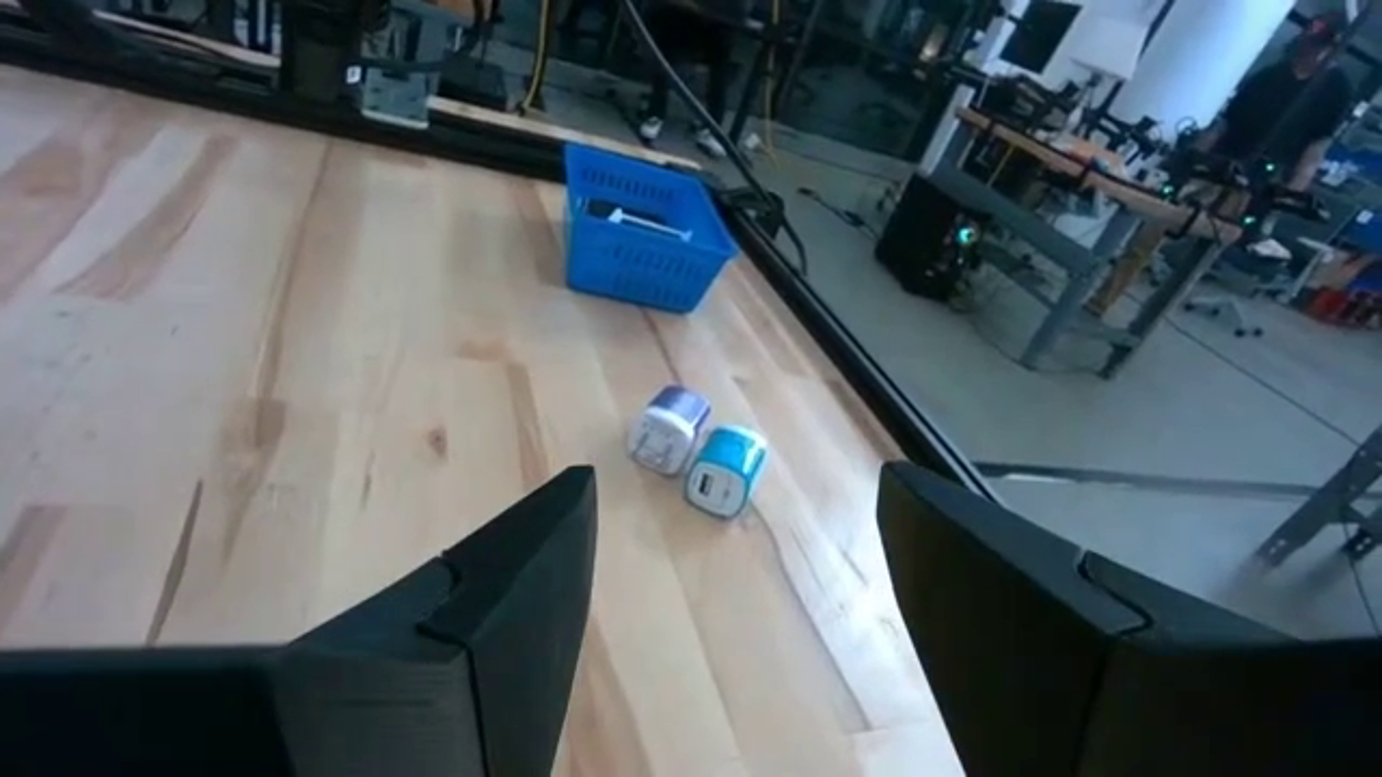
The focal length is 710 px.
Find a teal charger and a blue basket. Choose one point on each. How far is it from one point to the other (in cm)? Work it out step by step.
Teal charger: pixel (726, 467), depth ≈ 32.0 cm
Blue basket: pixel (635, 266), depth ≈ 46.8 cm
Offset across the image ≈ 12.7 cm
Depth offset = 46.8 - 32.0 = 14.8 cm
Distance = √(offset across the image² + depth offset²) = √(12.7² + 14.8²) = 19.5 cm
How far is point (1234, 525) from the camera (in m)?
2.49
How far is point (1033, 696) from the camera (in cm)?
6.9
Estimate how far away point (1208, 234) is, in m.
2.96
